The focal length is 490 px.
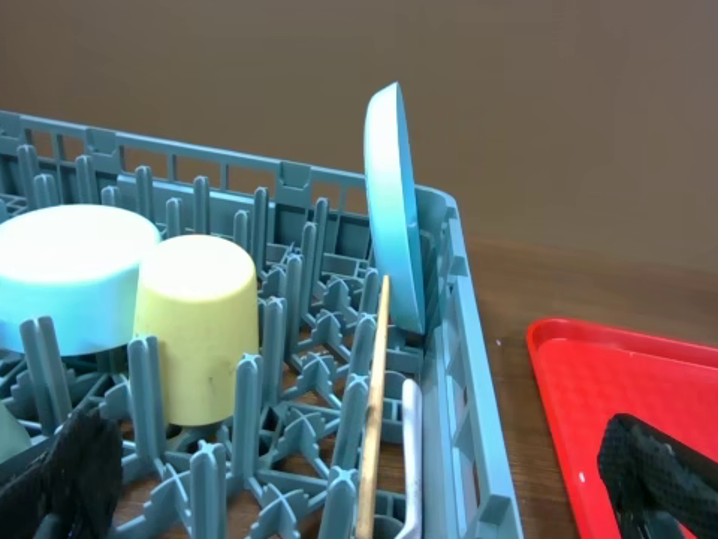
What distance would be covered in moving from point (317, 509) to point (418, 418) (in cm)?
8.1

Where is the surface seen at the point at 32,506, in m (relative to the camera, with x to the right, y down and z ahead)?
(-0.049, 0.035, 0.071)

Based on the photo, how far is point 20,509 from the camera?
2.72 inches

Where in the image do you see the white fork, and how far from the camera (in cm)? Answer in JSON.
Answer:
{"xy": [409, 427], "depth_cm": 29.4}

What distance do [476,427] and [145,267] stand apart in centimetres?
17.3

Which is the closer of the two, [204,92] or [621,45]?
[621,45]

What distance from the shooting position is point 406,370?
36.0 cm

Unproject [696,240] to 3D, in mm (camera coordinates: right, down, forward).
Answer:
(431, -37, 612)

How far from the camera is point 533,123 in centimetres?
55.6

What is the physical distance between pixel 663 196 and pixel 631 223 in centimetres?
4.6

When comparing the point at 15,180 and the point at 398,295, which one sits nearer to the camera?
the point at 398,295

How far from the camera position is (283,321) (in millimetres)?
277

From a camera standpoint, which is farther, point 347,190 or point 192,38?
point 192,38

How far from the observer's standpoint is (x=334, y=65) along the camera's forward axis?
0.543 m

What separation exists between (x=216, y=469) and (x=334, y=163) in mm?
467

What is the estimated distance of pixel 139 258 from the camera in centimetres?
28.5

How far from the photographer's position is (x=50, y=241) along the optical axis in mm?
279

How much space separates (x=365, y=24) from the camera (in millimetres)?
520
